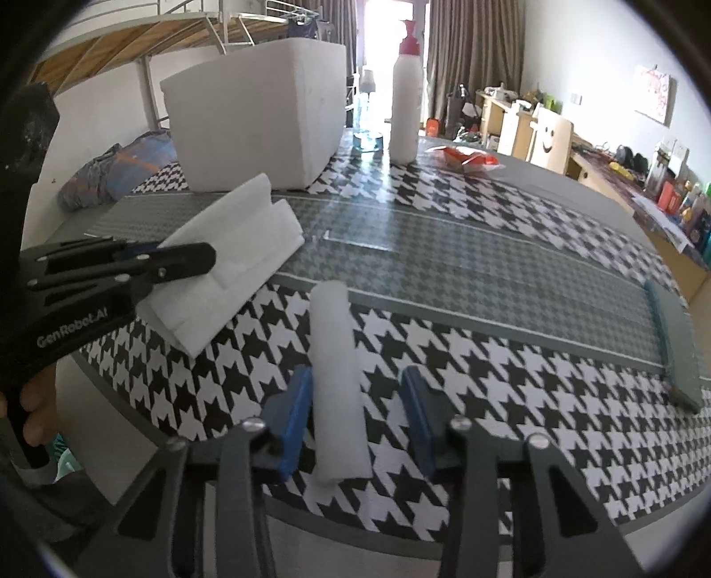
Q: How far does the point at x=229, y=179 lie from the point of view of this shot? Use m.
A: 0.257 m.
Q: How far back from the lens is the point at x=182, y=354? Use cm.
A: 13.8 cm.
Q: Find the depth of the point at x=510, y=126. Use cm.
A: 126.7 cm.
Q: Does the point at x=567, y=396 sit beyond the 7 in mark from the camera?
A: No.
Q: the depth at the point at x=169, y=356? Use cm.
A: 13.6 cm.
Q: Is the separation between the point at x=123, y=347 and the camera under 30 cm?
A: Yes.
